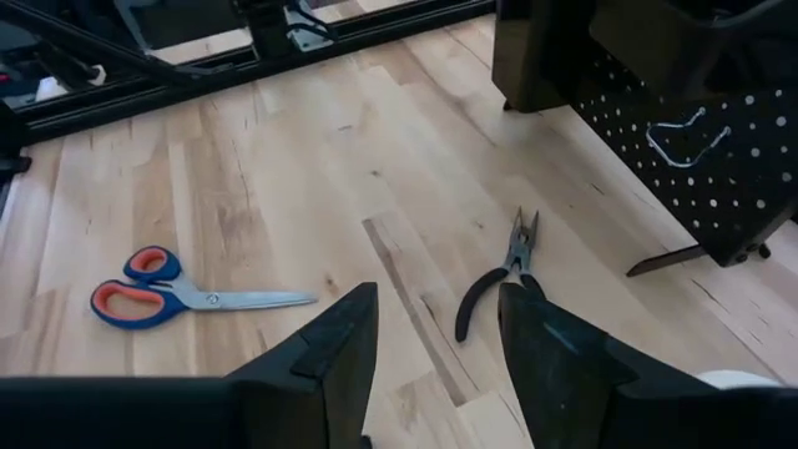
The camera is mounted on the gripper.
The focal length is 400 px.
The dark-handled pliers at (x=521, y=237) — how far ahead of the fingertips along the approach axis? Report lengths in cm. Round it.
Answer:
25 cm
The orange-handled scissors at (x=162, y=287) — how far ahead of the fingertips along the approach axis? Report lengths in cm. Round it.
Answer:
22 cm
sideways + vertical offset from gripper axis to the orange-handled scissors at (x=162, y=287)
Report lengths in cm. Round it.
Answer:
Left: 23 cm, down: 12 cm
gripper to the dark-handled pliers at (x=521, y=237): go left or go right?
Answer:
Right
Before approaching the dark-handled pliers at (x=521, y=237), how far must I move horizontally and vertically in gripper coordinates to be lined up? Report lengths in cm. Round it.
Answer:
Right: 10 cm, down: 9 cm
